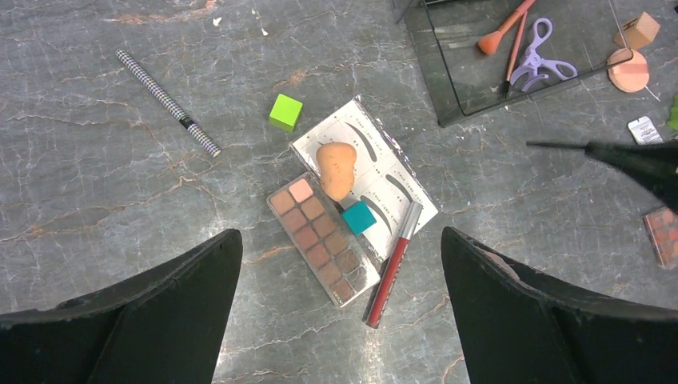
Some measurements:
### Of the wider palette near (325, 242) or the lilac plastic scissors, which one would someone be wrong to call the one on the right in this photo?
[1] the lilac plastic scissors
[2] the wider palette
[2] the wider palette

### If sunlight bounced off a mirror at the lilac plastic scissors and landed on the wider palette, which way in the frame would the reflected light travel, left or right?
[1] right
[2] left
[2] left

